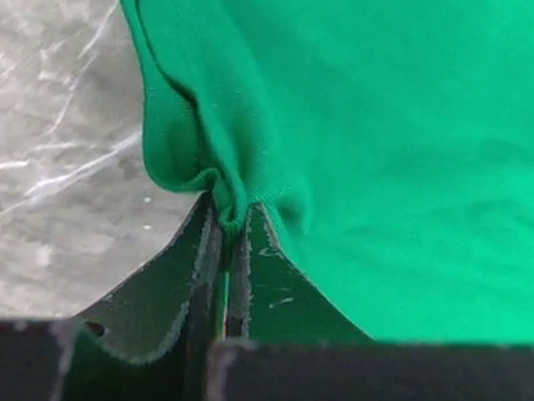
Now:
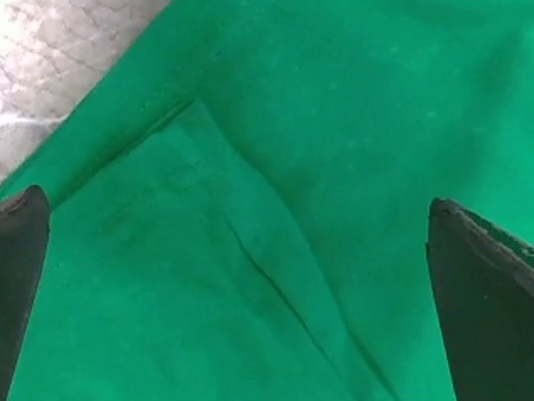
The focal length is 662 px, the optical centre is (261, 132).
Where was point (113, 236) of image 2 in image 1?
out of view
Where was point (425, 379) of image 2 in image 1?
out of view
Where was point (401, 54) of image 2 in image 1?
out of view
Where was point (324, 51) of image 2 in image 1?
out of view
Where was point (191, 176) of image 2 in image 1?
out of view
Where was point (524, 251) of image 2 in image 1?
on the gripper
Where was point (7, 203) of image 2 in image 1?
on the gripper
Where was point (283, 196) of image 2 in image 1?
out of view
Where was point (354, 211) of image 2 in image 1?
out of view
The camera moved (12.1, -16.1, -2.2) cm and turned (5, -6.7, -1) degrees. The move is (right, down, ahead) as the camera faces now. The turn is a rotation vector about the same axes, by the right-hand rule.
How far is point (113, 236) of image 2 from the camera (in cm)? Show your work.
Same point in image 1: out of view, so can't triangulate
Depth by eye ≈ 19.9 cm
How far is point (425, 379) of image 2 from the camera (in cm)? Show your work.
Same point in image 1: out of view, so can't triangulate
Depth by eye ≈ 24.4 cm
